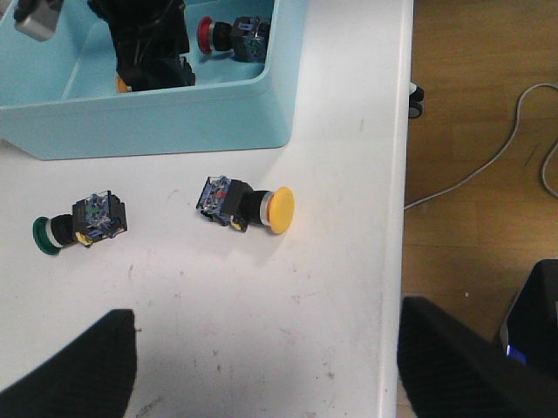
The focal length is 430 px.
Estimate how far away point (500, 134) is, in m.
1.215
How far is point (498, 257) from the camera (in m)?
1.080
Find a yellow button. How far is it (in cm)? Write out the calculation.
Location: (282, 204)
Endpoints: (281, 187), (281, 232)
Size in pixels = 232 - 187 = 45 px
True size ≈ 3.5 cm
Distance from the camera = focal length · true size / size in pixels = 430 · 3.5 / 45 = 33.4 cm
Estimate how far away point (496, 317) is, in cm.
102.1
